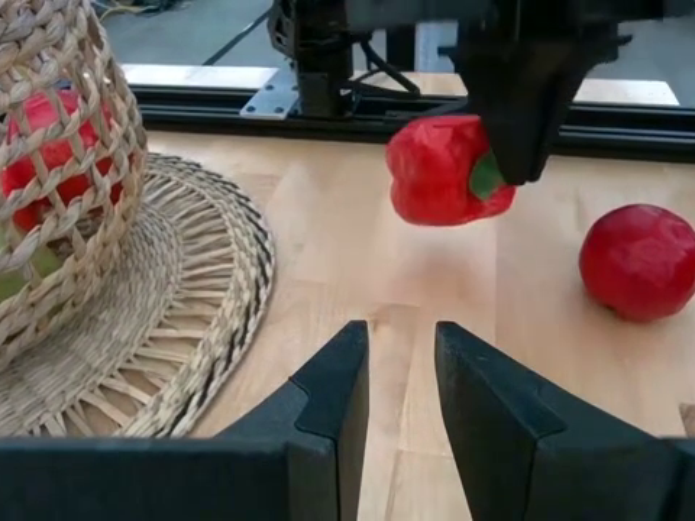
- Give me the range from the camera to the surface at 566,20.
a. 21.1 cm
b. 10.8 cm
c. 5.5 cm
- a.
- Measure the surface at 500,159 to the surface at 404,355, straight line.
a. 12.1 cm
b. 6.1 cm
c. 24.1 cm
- a.
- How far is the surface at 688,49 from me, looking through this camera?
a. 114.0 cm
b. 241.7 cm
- b.
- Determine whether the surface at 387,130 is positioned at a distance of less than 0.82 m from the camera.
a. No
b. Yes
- b.
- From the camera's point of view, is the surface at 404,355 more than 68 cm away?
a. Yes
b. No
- b.
